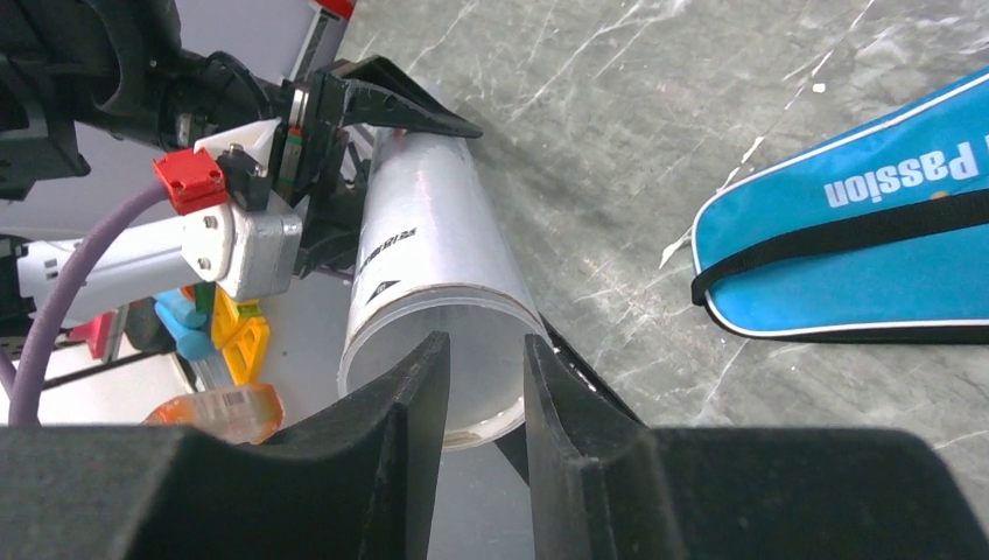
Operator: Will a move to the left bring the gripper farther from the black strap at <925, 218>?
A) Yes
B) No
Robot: A)
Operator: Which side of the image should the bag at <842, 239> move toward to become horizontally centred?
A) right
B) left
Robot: B)
